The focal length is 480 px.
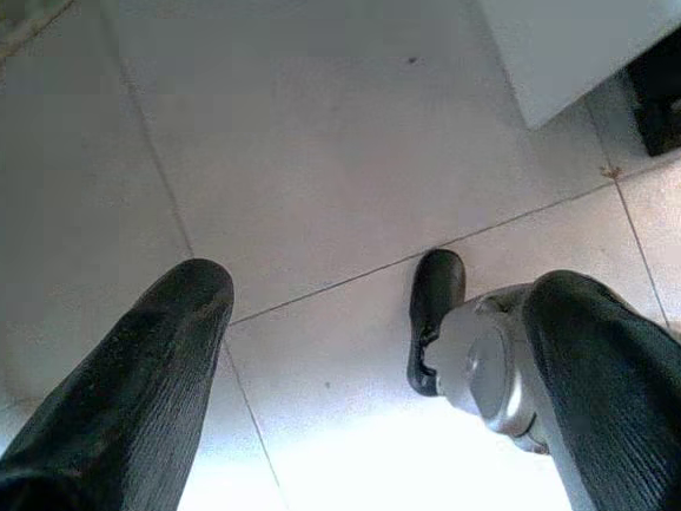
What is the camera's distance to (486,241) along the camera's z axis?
2.049ft

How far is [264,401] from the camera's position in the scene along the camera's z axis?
0.654m

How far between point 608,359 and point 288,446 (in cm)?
64.5

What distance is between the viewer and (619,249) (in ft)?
2.013

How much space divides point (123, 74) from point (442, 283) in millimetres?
516

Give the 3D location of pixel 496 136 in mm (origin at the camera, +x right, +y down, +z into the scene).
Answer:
(202, -154, 615)

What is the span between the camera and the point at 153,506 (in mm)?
66

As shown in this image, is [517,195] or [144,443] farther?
[517,195]

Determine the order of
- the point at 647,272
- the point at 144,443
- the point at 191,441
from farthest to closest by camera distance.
1. the point at 647,272
2. the point at 191,441
3. the point at 144,443

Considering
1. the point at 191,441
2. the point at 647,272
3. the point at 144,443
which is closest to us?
the point at 144,443

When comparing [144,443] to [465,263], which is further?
[465,263]

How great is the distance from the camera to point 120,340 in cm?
7.0

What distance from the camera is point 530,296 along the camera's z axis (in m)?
0.103

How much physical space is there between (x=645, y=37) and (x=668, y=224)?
13.44 inches

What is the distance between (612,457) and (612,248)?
2.068 ft

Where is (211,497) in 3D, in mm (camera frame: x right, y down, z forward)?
(-180, 337, 664)

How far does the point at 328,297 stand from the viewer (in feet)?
2.102

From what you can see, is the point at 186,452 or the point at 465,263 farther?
the point at 465,263

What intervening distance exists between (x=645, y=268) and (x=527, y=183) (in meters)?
0.190

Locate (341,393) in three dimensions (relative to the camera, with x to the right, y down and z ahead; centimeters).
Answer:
(0.1, 18.6, 64.6)

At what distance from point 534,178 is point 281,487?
1.766 ft

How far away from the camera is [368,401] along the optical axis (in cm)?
64.3

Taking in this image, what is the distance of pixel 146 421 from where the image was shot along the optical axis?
0.062m
